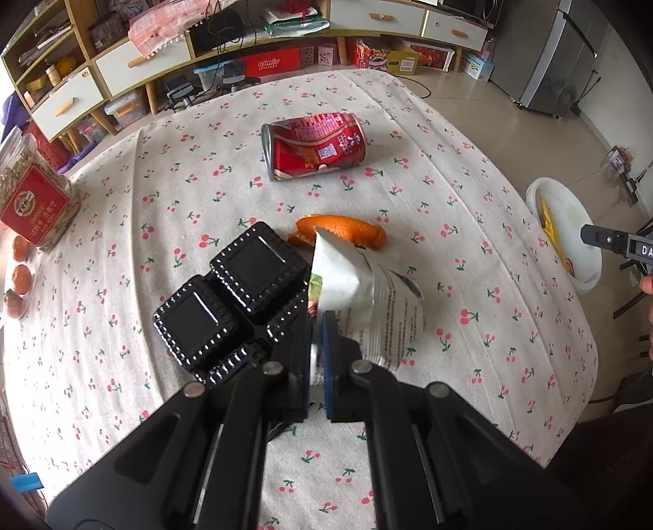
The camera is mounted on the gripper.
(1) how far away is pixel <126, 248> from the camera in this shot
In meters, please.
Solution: 0.179 m.
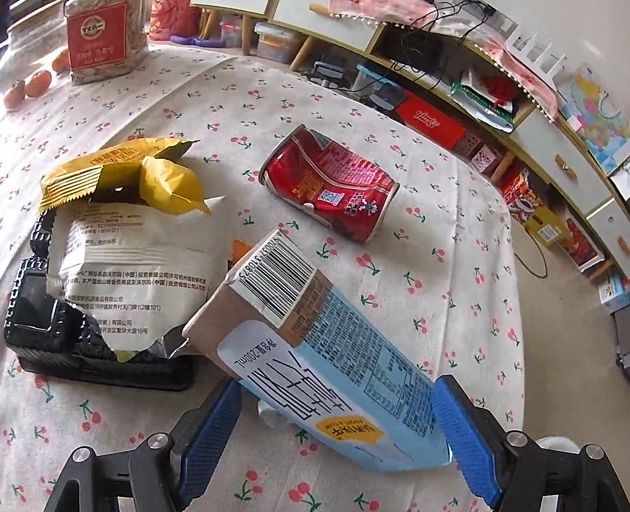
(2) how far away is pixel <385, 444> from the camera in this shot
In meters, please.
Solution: 0.099 m.
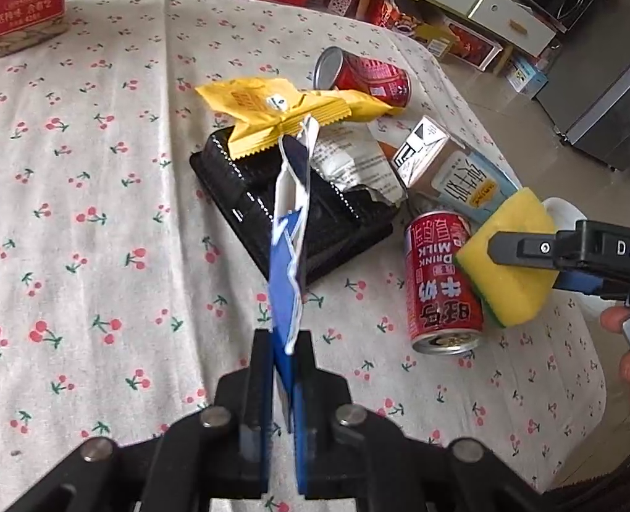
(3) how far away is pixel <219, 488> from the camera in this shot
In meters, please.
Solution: 0.063 m.
